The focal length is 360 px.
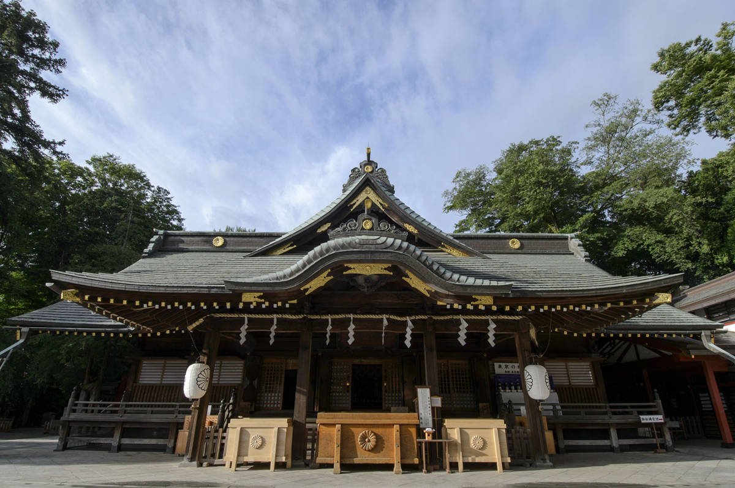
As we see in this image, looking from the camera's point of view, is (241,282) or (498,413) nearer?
(241,282)

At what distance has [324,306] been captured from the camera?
8.49 m

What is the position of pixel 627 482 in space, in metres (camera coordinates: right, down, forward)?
(4.34, 3.99, 6.02)

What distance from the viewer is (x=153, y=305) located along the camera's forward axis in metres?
7.36

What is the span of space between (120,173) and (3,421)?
1680 cm

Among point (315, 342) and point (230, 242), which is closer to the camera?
point (315, 342)

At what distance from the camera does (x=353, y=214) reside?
424 inches

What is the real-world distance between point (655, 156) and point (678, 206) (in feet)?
14.6

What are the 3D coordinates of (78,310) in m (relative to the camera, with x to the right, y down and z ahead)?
(-8.88, 2.06, 11.09)

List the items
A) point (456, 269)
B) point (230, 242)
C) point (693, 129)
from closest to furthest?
point (456, 269) → point (230, 242) → point (693, 129)

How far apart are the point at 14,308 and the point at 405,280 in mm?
25656

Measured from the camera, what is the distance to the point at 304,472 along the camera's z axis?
6.67m

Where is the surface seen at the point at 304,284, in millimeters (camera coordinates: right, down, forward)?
(-1242, 794, 7137)

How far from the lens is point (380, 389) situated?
11.1 metres

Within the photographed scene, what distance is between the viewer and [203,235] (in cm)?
1354

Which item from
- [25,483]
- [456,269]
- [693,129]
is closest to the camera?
[25,483]

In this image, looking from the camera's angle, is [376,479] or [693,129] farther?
[693,129]

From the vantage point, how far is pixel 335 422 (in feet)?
22.6

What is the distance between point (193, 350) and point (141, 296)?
507 cm

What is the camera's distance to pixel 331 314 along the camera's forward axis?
8.12 m

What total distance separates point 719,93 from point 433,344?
2250 centimetres

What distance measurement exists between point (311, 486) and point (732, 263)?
2491 cm

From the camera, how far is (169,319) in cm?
874
